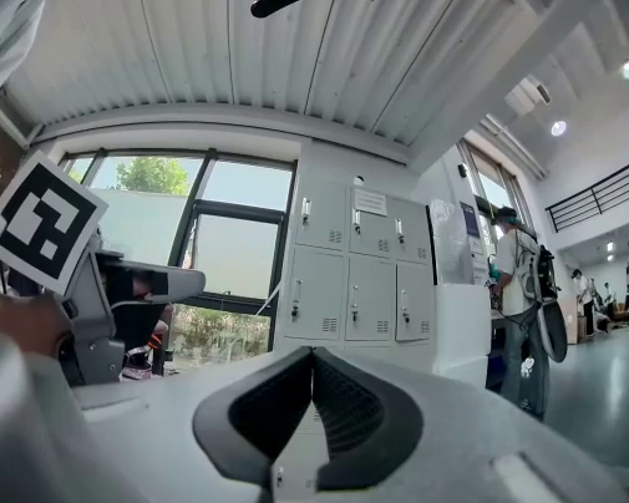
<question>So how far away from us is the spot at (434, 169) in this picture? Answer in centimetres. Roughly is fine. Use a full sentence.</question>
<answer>From the viewpoint of this photo, the spot at (434, 169) is 205 cm away.</answer>
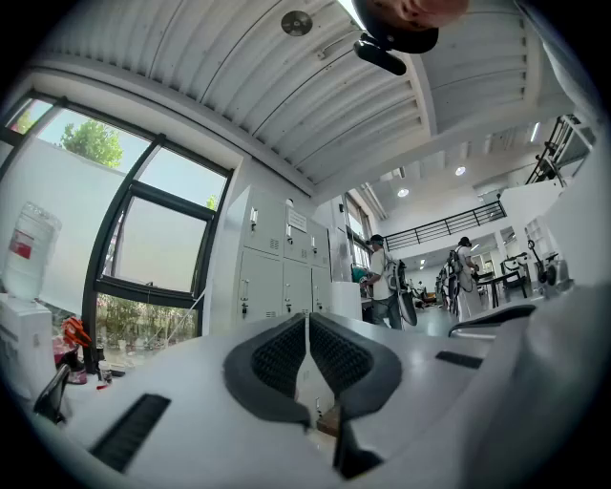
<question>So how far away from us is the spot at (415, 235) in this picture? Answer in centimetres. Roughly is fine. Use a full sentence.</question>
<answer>From the viewpoint of this photo, the spot at (415, 235) is 536 cm away.</answer>
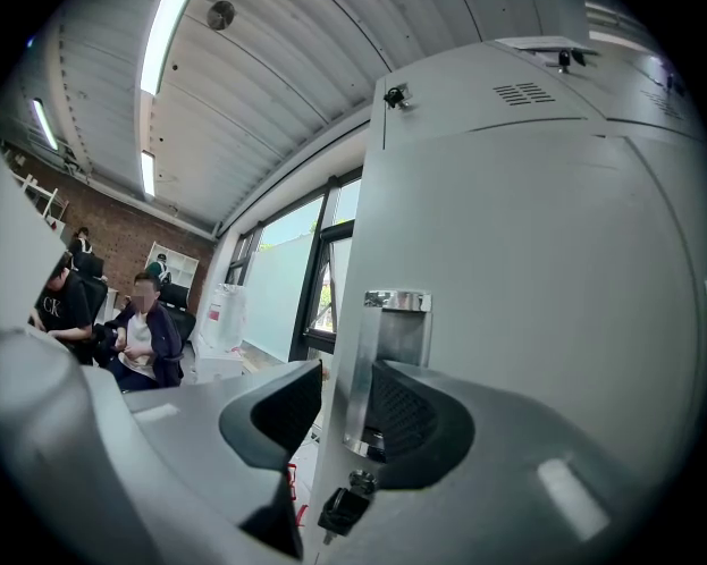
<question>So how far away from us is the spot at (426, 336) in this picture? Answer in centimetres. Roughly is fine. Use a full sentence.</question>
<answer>From the viewpoint of this photo, the spot at (426, 336) is 12 cm away.</answer>
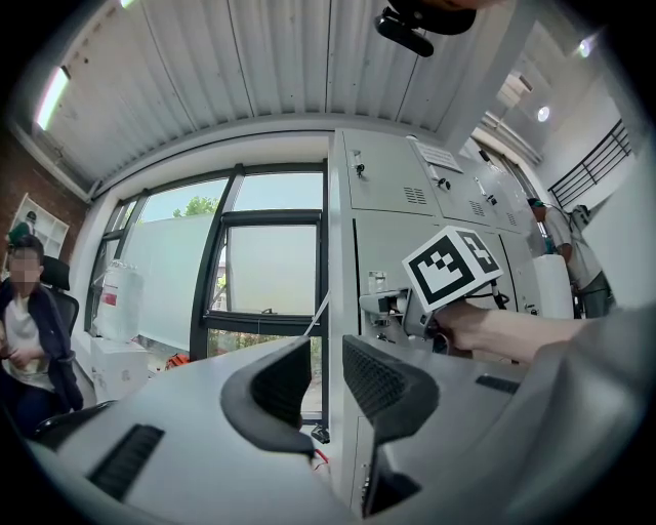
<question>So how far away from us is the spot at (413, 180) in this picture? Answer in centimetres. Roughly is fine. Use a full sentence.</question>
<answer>From the viewpoint of this photo, the spot at (413, 180) is 44 cm away.</answer>
